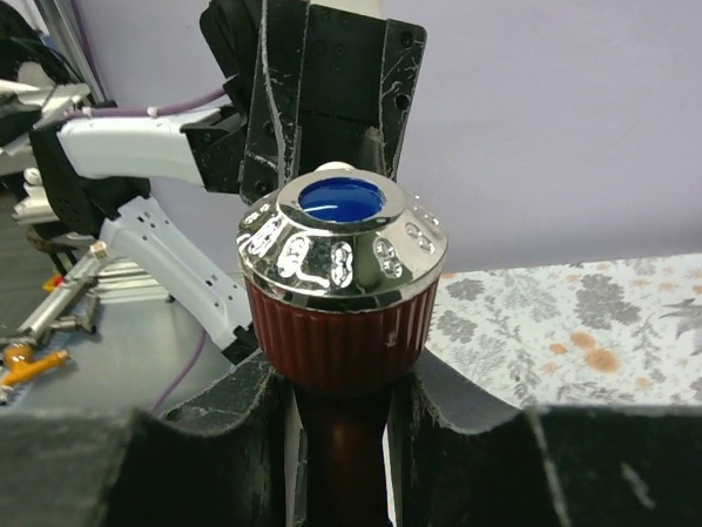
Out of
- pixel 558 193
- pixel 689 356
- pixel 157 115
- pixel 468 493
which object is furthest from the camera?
pixel 558 193

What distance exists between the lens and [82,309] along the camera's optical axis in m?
0.87

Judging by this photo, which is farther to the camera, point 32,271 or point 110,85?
point 32,271

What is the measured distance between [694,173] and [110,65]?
925mm

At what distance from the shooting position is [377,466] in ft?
0.33

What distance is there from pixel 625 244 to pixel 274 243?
900 mm

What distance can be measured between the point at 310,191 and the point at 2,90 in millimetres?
762

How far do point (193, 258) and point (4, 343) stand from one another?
1.624 ft

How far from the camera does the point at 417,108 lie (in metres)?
0.70

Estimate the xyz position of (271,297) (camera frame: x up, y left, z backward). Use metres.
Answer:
(-0.005, 0.013, -0.073)

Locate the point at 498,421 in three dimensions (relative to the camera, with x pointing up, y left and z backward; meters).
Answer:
(-0.023, -0.022, -0.067)

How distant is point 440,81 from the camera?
2.212 ft

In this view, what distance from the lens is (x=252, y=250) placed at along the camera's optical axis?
7.6 cm

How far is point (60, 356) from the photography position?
73.9 cm

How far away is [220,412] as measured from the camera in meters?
0.07

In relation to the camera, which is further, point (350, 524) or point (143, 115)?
point (143, 115)

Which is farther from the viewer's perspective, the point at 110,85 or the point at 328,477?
the point at 110,85

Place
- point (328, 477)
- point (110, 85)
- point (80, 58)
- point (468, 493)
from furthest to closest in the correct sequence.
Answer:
point (110, 85)
point (80, 58)
point (328, 477)
point (468, 493)

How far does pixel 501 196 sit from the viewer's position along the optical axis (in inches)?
30.64

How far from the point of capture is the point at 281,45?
212mm

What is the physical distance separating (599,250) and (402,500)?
85.5cm

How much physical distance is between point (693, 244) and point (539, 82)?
0.43 meters

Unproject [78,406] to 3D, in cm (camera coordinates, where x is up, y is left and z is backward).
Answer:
(-21.4, 40.7, -67.6)
